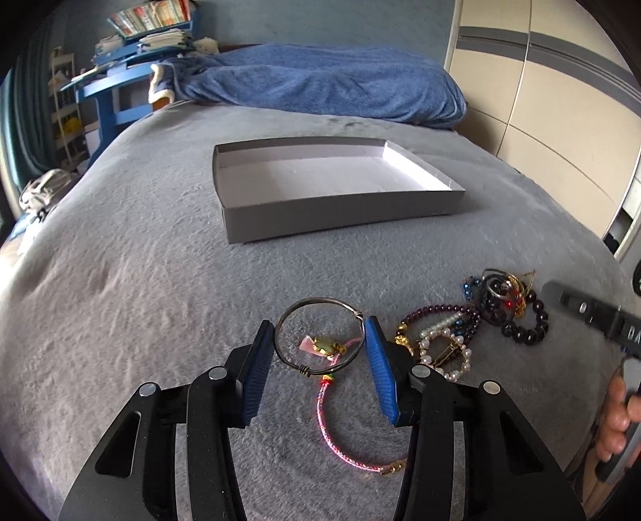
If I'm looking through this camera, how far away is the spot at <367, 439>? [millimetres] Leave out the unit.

103

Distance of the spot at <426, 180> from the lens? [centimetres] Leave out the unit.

33.7

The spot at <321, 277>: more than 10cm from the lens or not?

yes

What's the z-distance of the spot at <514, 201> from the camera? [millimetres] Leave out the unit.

405

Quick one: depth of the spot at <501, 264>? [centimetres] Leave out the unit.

23.1

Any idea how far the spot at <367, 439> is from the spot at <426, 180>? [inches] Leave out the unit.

13.7

